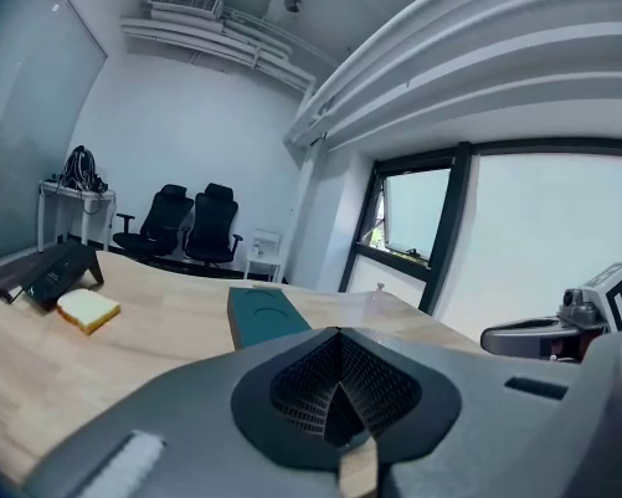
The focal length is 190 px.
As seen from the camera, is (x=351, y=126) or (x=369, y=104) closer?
(x=369, y=104)

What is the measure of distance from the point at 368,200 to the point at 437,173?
715mm

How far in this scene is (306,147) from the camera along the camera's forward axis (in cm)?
241.8

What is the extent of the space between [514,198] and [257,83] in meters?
3.106

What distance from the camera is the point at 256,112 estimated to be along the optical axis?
2173 millimetres

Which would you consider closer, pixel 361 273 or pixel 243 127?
pixel 361 273

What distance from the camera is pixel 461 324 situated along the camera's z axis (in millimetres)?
880

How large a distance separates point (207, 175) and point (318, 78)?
197.9 cm

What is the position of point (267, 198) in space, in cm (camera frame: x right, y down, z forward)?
(-60.7, -69.3, 253.1)

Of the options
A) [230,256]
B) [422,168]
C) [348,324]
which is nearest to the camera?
[348,324]

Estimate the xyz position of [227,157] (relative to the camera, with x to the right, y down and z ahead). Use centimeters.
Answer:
(-109.5, -115.4, 220.4)

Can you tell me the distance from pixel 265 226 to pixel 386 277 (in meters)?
1.792

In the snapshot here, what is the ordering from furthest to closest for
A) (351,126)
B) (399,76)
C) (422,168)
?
1. (351,126)
2. (422,168)
3. (399,76)

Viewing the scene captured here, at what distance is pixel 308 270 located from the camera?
2.117m

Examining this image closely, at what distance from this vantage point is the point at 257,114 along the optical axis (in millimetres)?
2190

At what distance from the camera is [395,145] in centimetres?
130.1

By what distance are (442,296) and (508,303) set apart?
410mm

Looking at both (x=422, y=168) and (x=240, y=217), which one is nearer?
(x=422, y=168)

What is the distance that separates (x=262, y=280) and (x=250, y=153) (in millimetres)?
1751

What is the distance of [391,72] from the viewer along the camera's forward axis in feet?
2.527

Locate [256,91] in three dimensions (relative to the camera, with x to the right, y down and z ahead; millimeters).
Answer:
(-826, -2127, 2084)

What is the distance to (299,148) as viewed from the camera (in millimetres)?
2522

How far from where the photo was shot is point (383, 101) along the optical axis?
1.131 meters
